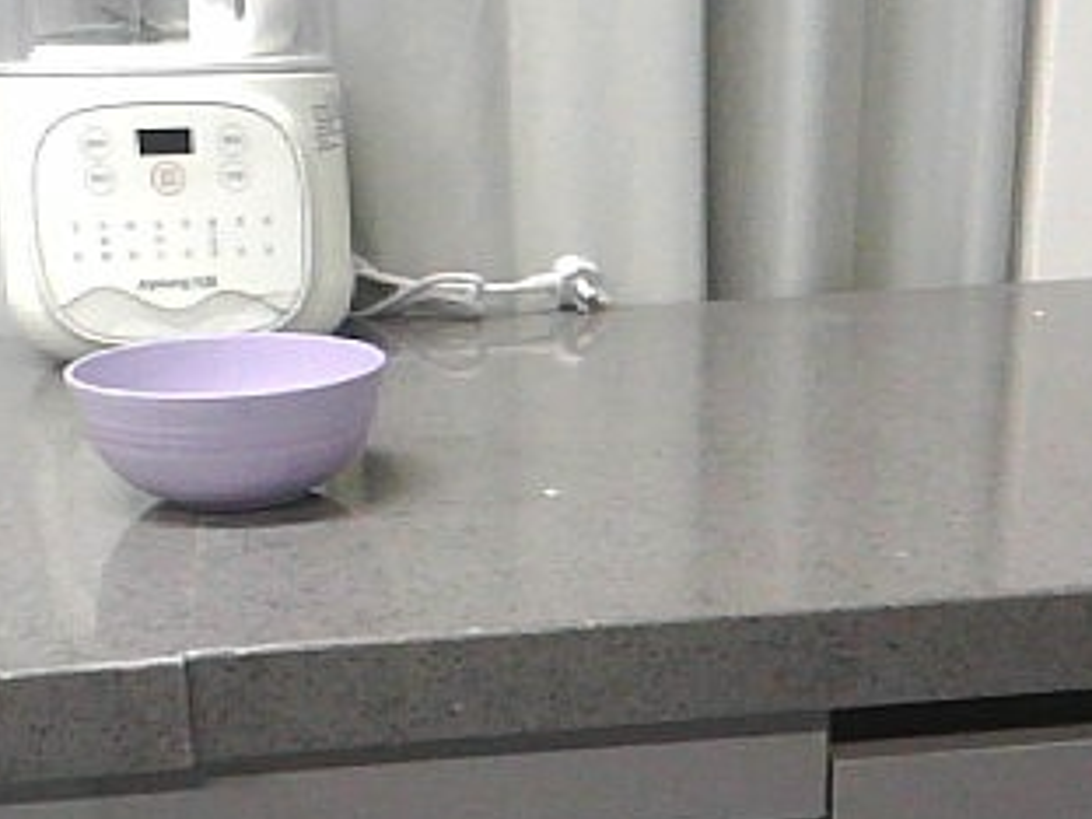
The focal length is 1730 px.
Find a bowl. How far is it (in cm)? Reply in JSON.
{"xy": [208, 421], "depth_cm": 67.7}
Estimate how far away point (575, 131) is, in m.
1.18
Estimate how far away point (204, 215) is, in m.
0.96
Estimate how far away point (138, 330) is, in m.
0.98
